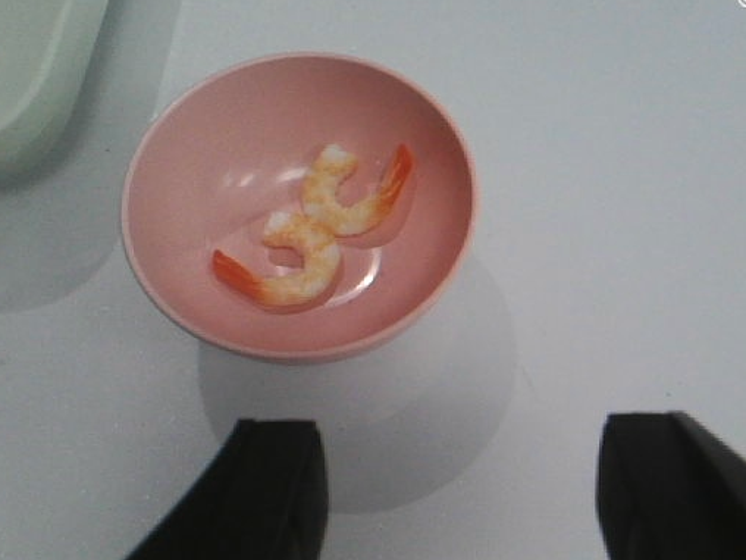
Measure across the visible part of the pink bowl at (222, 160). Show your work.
True size ≈ 13.1 cm
Edge pixels: (127, 182), (470, 231)
Size in pixels = √((470 - 127)² + (231 - 182)²) = 346 px
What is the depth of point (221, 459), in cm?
10.7
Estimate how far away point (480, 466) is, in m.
0.298
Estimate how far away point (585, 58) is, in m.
0.390
